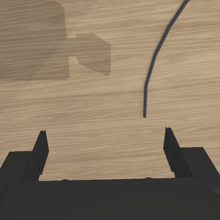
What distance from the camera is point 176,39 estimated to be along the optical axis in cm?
21.1

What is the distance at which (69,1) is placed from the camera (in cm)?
19.4

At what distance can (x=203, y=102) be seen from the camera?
245mm

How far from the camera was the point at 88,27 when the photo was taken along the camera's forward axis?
205 millimetres

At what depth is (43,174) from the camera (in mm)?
299

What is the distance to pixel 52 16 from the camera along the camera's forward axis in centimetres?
20.0

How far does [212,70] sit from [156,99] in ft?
0.195

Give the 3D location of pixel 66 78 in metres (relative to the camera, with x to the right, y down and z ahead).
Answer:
(-0.044, -0.031, 0.230)

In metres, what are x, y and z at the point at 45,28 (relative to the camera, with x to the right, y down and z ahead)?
(-0.057, -0.073, 0.205)

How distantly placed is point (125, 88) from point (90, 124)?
0.058m

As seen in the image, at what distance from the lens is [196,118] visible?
0.837 feet

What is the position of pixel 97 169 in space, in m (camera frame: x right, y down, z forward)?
(-0.016, 0.076, 0.295)

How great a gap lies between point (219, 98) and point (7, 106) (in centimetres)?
22.2

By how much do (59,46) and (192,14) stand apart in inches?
4.75

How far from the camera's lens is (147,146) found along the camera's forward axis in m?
0.275

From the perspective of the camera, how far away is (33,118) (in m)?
0.255
